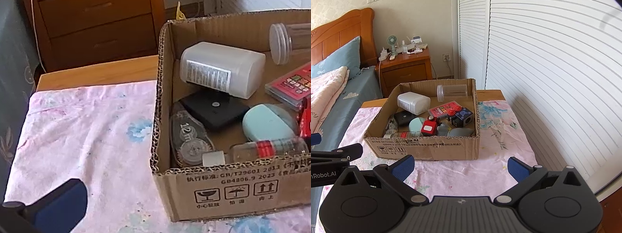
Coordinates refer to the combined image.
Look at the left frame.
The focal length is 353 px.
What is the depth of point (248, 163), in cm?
25.7
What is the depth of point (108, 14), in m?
1.144
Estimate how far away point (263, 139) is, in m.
0.328
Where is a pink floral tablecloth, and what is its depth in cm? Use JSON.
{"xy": [91, 127], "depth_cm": 40.5}
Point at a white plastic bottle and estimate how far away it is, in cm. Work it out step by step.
Pixel: (221, 68)
Endpoints: (180, 60), (262, 78)
Size in pixels = √((262 - 180)² + (78 - 60)²) = 84 px
Physical size ≈ 9.2 cm
Depth = focal length · physical size / size in pixels = 353 · 9.2 / 84 = 38.7 cm
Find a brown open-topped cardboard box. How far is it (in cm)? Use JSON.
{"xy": [299, 184], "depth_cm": 27.7}
